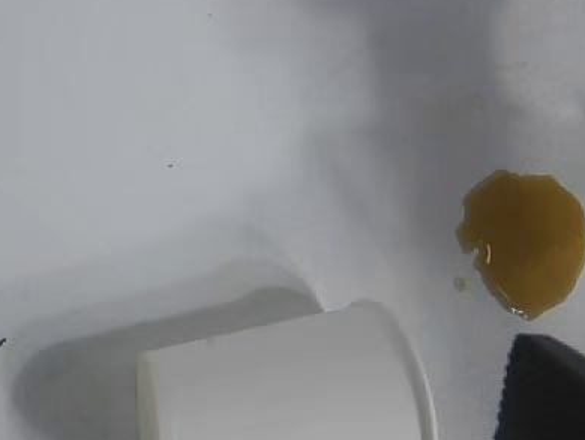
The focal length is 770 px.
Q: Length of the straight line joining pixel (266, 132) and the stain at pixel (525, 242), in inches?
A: Roughly 4.6 in.
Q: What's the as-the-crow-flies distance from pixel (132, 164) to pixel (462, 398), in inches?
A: Roughly 6.3 in.
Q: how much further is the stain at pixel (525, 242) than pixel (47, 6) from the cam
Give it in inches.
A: Roughly 3.2 in.
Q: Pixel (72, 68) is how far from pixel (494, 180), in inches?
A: Roughly 6.6 in.
